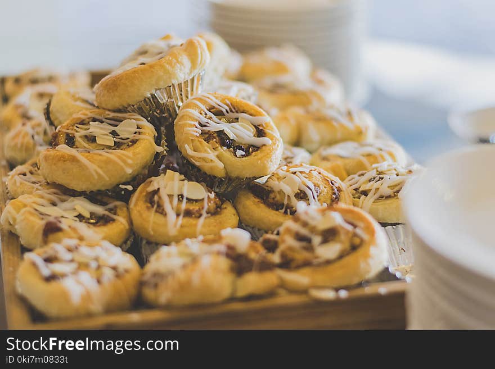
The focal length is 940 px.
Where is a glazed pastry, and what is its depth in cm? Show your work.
Location: (208, 271)
Opposite edges: (141, 281), (273, 262)
Size in pixels = sqrt((273 - 141)^2 + (281 - 262)^2) = 133 px
Physical size ≈ 8.5 cm
Distance from the camera = focal length * physical size / size in pixels = 940 * 8.5 / 133 = 60.1 cm
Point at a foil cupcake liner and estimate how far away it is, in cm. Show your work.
Location: (167, 102)
Opposite edges: (142, 116), (203, 74)
Size in pixels = sqrt((203 - 142)^2 + (116 - 74)^2) = 74 px
Physical size ≈ 5.7 cm
Distance from the camera = focal length * physical size / size in pixels = 940 * 5.7 / 74 = 72.4 cm
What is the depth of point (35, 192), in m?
0.693
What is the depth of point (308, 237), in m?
0.616
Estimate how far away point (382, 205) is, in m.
0.699
